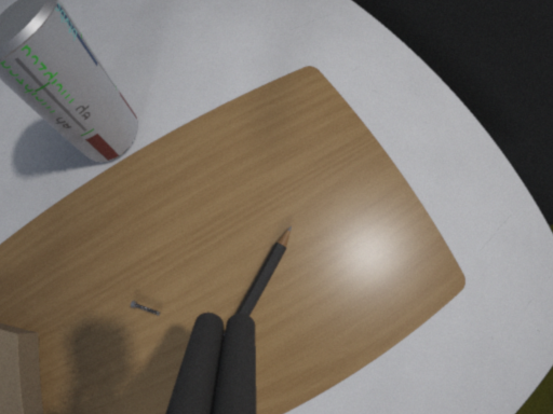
**Estimate depth: the box near 8,373. [centimetres] Reply in plain English.**
Somewhere near 14.2 centimeters.

**Estimate depth: the point at 64,123. [centimetres] Reply in plain English.**
Somewhere near 15.5 centimeters.

**Estimate depth: the can near 59,76. [centimetres] Reply in plain English.**
Somewhere near 12.5 centimeters.

**Estimate depth: the bolt near 148,309. [centimetres] Reply in plain English.**
Somewhere near 18.3 centimeters.

**Estimate depth: the pencil near 265,275. [centimetres] Reply in plain English.**
Somewhere near 18.8 centimeters.

**Estimate depth: the point at 235,43. [centimetres] Reply in plain English.**
Somewhere near 25.2 centimeters.

